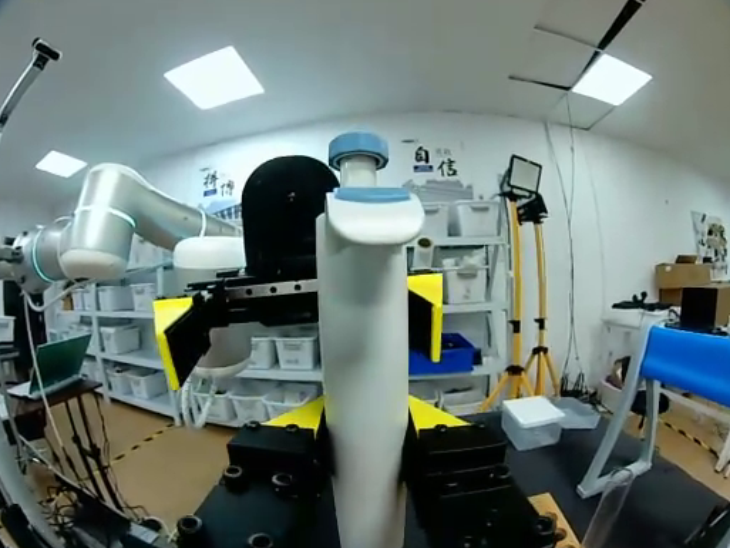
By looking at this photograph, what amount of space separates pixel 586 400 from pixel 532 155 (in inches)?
87.92

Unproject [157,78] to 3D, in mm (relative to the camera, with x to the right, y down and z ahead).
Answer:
(-1523, -1463, 1453)

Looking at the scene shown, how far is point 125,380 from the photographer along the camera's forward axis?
7.016 feet

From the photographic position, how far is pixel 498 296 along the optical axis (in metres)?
2.090

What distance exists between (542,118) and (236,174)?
298.3cm

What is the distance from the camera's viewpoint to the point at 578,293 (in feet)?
7.132

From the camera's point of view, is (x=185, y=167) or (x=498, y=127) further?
(x=185, y=167)

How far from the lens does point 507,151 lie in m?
2.310

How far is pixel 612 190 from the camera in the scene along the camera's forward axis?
217.4cm

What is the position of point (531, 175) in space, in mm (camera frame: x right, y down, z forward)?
(1028, -625, 1593)

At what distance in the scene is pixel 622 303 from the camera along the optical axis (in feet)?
5.585

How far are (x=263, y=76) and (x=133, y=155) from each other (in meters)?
1.969

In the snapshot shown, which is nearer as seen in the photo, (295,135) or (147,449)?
(147,449)

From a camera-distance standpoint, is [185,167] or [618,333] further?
[185,167]

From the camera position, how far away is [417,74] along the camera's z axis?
6.130 feet

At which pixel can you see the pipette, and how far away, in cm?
[366, 313], 6.8 cm

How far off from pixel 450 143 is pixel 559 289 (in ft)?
5.177

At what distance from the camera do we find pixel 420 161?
2382mm
